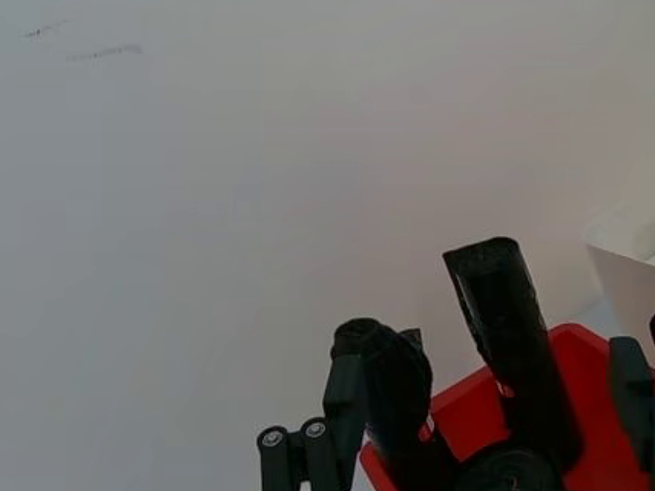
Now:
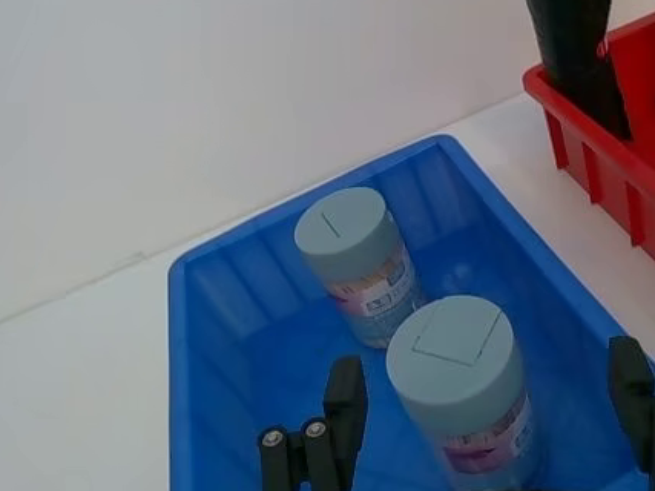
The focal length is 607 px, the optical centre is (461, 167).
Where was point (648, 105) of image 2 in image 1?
hidden
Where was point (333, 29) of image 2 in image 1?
[176, 406]
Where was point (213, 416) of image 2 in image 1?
out of view
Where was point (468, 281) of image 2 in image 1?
out of view
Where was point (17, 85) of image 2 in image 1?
out of view
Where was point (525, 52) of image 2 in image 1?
hidden
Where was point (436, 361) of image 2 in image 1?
out of view
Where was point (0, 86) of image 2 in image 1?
out of view
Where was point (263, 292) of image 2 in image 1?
out of view
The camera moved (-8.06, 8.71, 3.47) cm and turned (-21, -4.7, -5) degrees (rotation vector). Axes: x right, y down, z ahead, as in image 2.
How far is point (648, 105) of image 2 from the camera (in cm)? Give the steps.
Same point in image 1: hidden, so can't triangulate
Estimated depth ≈ 43.3 cm
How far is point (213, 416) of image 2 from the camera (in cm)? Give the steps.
Same point in image 1: out of view, so can't triangulate
Estimated depth ≈ 26.2 cm
